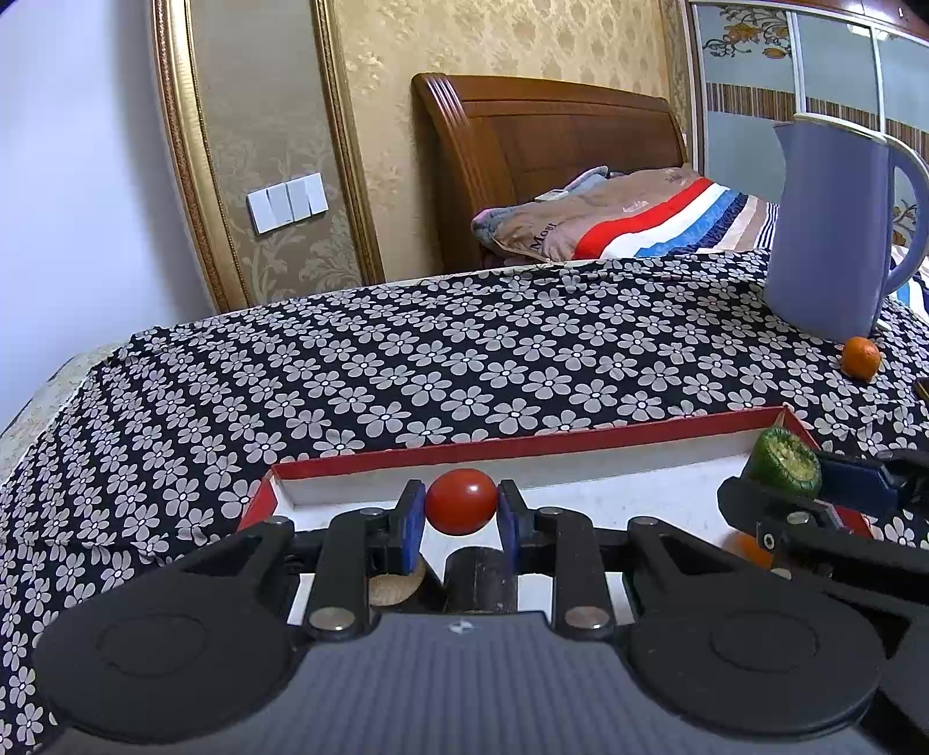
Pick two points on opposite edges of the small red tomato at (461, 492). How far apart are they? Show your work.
Actual size ≈ 2.2 cm
Endpoints: (461, 468), (461, 535)
Size in the image = 535 − 468 = 67 px
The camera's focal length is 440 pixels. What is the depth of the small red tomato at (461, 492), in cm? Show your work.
Depth = focal length × actual size / size in the image = 440 × 2.2 / 67 = 14.4 cm
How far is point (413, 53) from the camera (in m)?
0.913
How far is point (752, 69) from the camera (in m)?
2.011
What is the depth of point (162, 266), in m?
0.749
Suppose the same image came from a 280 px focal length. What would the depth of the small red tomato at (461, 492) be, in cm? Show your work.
Depth = focal length × actual size / size in the image = 280 × 2.2 / 67 = 9.2 cm
